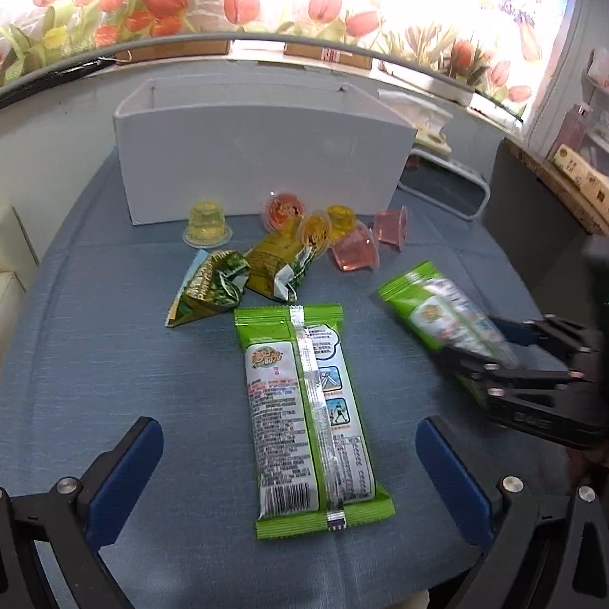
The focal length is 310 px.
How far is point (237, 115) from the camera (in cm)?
20.5
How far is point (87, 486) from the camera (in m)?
0.061
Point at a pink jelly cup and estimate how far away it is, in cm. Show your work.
Pixel: (354, 251)
Endpoints: (343, 237), (375, 268)
Size in pixels = √((375 − 343)² + (268 − 237)²) = 45 px
True size ≈ 3.9 cm
Distance from the camera = focal length × true size / size in pixels = 310 × 3.9 / 45 = 26.9 cm
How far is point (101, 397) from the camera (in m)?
0.173
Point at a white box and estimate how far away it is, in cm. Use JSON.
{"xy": [232, 139], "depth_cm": 22.3}
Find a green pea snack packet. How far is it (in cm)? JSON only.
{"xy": [435, 307], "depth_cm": 21.9}
